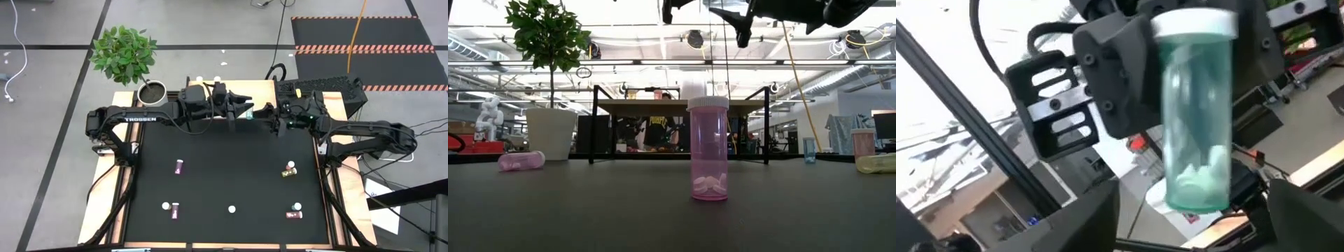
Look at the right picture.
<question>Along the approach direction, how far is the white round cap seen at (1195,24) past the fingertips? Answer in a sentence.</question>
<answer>Ignoring sideways offset, the white round cap seen at (1195,24) is ahead of the fingertips along the gripper's axis by 0.6 cm.</answer>
